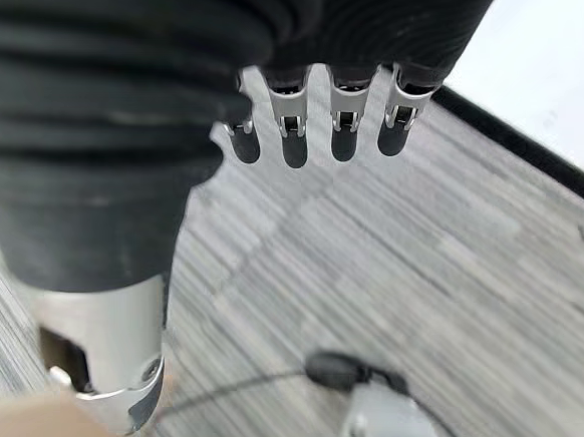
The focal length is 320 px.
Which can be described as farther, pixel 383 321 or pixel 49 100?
pixel 383 321

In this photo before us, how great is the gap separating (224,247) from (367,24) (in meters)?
0.639

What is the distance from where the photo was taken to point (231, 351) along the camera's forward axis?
0.605m

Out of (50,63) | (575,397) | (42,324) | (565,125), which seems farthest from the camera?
(565,125)

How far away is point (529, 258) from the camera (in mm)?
622

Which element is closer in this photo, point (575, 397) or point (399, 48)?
point (399, 48)

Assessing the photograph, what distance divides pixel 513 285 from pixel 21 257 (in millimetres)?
730

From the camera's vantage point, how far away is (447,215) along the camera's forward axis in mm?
665

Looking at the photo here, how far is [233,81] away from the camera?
0.082 metres

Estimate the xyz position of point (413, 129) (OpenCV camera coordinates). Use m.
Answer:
(0.281, -0.204, 0.744)

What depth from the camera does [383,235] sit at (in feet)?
2.172

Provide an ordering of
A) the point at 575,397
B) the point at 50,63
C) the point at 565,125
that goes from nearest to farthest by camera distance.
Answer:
the point at 50,63
the point at 575,397
the point at 565,125

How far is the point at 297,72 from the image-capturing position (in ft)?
0.354

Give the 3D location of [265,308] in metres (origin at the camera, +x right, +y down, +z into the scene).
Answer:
(-0.054, 0.181, 0.628)

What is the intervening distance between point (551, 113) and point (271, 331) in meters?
0.665

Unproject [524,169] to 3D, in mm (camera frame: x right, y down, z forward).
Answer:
(494, -103, 687)

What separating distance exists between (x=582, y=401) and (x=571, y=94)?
0.527 m

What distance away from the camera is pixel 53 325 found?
9.0cm

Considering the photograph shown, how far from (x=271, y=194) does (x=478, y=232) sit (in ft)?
1.429

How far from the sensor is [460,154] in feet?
2.335

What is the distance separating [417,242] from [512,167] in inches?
10.53

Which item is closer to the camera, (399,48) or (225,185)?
(399,48)

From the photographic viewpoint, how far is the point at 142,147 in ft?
0.241
